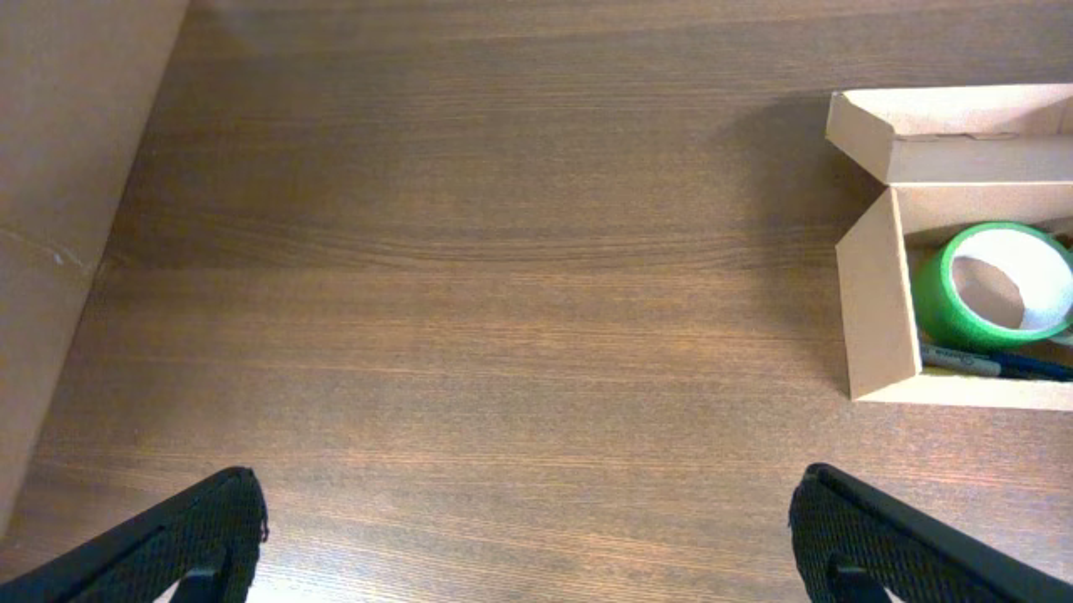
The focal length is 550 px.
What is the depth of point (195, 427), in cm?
49.8
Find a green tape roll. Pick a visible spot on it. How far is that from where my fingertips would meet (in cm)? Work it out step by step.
Where the fingertips would meet: pixel (533, 495), depth ≈ 9.5 cm
Green tape roll: pixel (1011, 245), depth ≈ 40.6 cm
Forward = object depth − fingertip depth = 40.6 − 9.5 = 31.1 cm
Right of the fingertips ≈ 35.8 cm
Down from the fingertips ≈ -7.7 cm
Straight-line distance = √(forward² + right² + down²) = √(31.1² + 35.8² + (-7.7)²) = 48.0 cm
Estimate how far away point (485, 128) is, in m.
0.558
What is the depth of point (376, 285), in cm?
51.8
